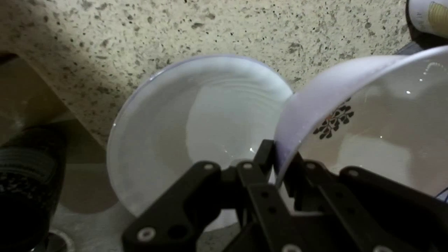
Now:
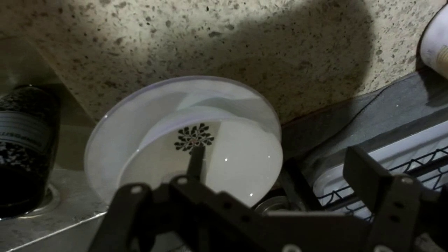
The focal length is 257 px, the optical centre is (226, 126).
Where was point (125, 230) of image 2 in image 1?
on the gripper
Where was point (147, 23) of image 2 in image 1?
[130, 21]
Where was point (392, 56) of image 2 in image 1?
[383, 28]
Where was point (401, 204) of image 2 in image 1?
on the gripper
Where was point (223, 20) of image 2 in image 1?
[203, 10]
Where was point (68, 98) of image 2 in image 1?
[73, 135]
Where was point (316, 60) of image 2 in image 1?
[305, 40]
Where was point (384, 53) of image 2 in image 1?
[373, 25]
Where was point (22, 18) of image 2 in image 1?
[10, 31]
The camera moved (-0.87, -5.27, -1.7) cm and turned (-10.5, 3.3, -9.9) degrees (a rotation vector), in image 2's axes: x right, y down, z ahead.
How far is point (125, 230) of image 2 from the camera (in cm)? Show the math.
Match in image 1: it moves with the camera, so can't triangulate
Depth by eye ~ 8.5 cm
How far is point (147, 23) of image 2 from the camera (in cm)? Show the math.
Match in image 1: (130, 21)
Lens distortion: small
Without the rotation = (130, 21) rotated by (10.5, -3.3, 9.9) degrees = (128, -61)
Parallax in y = -61 - 23 = -84 px
Pixels from centre = -61 - 126 = -187 px
Depth = (focal length * move down - pixels from centre * move ahead) / parallax = (257 * (-5.27) - (-187) * (-1.7)) / (-84) = (-1354.39 - 317.9) / (-84) = -1672.29 / (-84) = 19.9 cm
